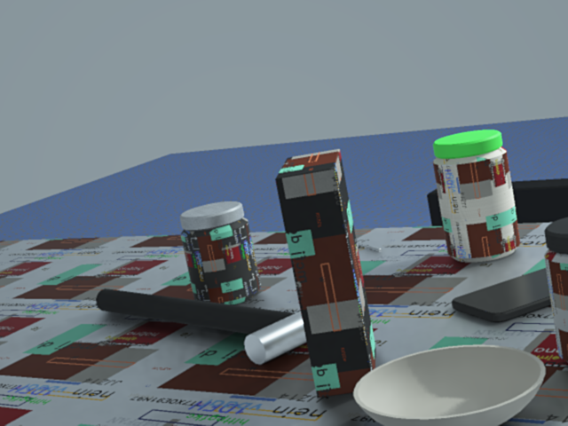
the hammer at 215,316 camera distance - 103.2 centimeters
farther from camera (the surface at 329,313 vs the jar at 219,253) - the jar at 219,253
distance camera to the surface at 403,241 - 125.2 centimeters
the surface at 398,398 depth from viewpoint - 77.3 centimeters
the surface at 410,368 range from camera - 79.3 centimeters
the surface at 245,358 camera distance - 95.2 centimeters
